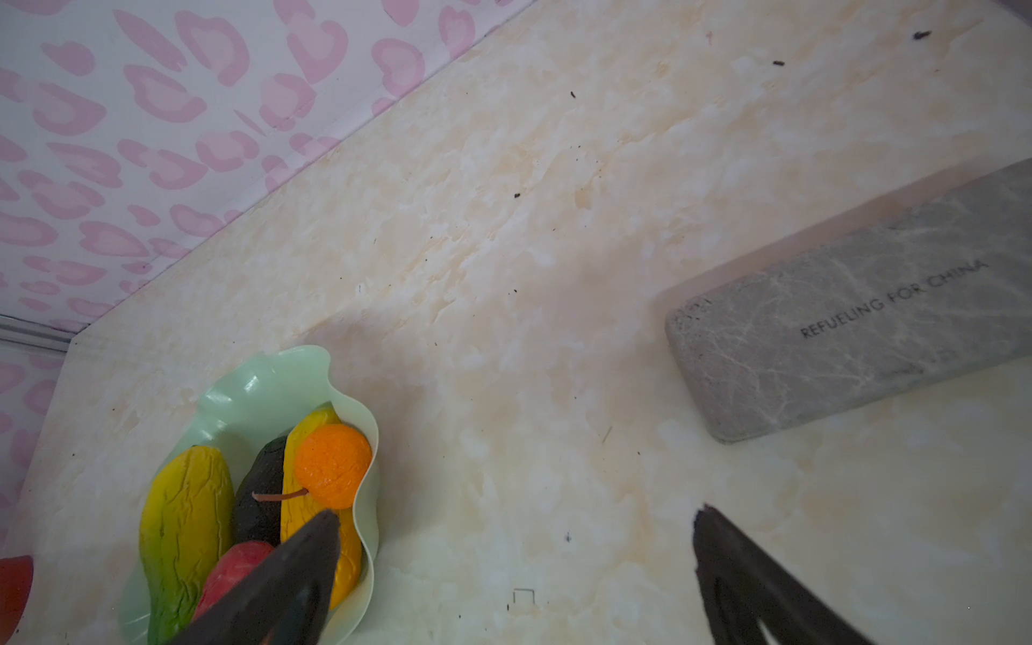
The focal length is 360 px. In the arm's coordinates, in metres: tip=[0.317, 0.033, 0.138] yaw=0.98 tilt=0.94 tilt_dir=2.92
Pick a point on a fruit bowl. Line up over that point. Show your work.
Fruit bowl: at (263, 397)
Going straight down, the gripper lands at: (610, 502)
Gap right in the picture ≈ -0.259 m
Gap up in the picture ≈ 0.068 m
Picture right, in the arm's axes = (cos(yaw), sin(yaw)) = (cos(0.98), sin(0.98)) = (0.557, 0.830)
Picture up, in the arm's axes = (-sin(yaw), cos(yaw)) = (-0.830, 0.557)
Move = gap right × picture right + gap up × picture up = -0.259 × (0.557, 0.830) + 0.068 × (-0.830, 0.557) = (-0.201, -0.177) m
New position = tip + move = (0.317, 0.033) + (-0.201, -0.177) = (0.116, -0.144) m
Distance to move = √((-0.201)² + (-0.177)²) = 0.268 m
Lined up to begin with (within 0.02 m)? 0.268 ≥ 0.02, so no
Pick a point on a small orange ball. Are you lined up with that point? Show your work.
Small orange ball: at (335, 453)
Going straight down, the gripper lands at: (610, 502)
Gap right in the picture ≈ -0.153 m
Gap up in the picture ≈ 0.025 m
Picture right, in the arm's axes = (cos(yaw), sin(yaw)) = (cos(0.98), sin(0.98)) = (0.557, 0.830)
Picture up, in the arm's axes = (-sin(yaw), cos(yaw)) = (-0.830, 0.557)
Move = gap right × picture right + gap up × picture up = -0.153 × (0.557, 0.830) + 0.025 × (-0.830, 0.557) = (-0.106, -0.113) m
New position = tip + move = (0.317, 0.033) + (-0.106, -0.113) = (0.211, -0.080) m
Distance to move = √((-0.106)² + (-0.113)²) = 0.155 m
Lined up (within 0.02 m)? 0.155 ≥ 0.02, so no
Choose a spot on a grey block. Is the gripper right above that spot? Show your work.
Grey block: at (901, 307)
Going straight down, the gripper lands at: (610, 502)
Gap right in the picture ≈ 0.133 m
Gap up in the picture ≈ 0.072 m
Picture right, in the arm's axes = (cos(yaw), sin(yaw)) = (cos(0.98), sin(0.98)) = (0.557, 0.830)
Picture up, in the arm's axes = (-sin(yaw), cos(yaw)) = (-0.830, 0.557)
Move = gap right × picture right + gap up × picture up = 0.133 × (0.557, 0.830) + 0.072 × (-0.830, 0.557) = (0.014, 0.150) m
New position = tip + move = (0.317, 0.033) + (0.014, 0.150) = (0.331, 0.183) m
Distance to move = √(0.014² + 0.150²) = 0.151 m
Lined up (within 0.02 m)? 0.151 ≥ 0.02, so no
